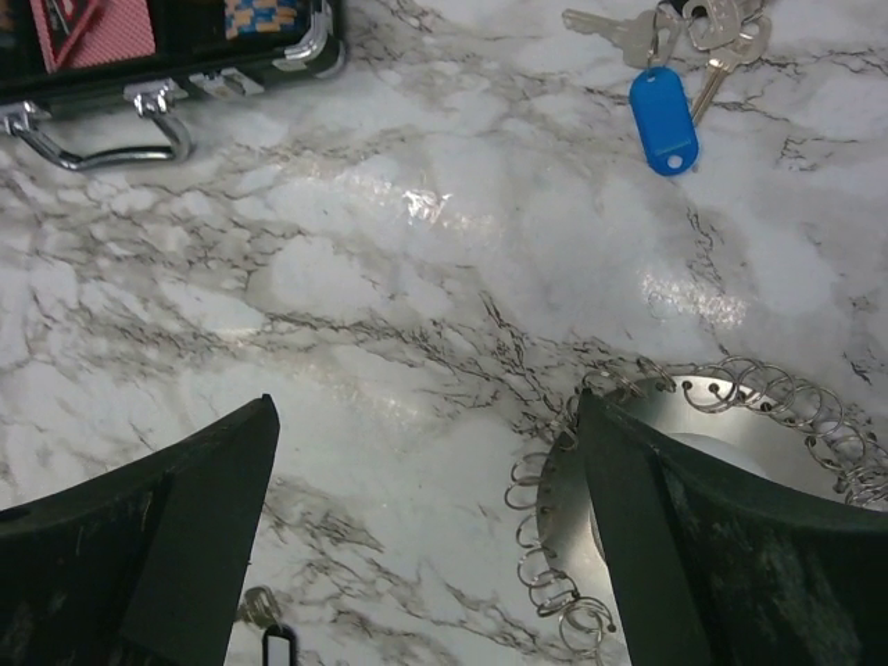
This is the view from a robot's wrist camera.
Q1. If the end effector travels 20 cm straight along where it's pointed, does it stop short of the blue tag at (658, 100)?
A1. no

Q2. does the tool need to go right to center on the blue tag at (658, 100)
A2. yes

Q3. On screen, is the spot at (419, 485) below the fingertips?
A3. yes

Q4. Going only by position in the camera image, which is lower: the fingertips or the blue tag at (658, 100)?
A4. the fingertips

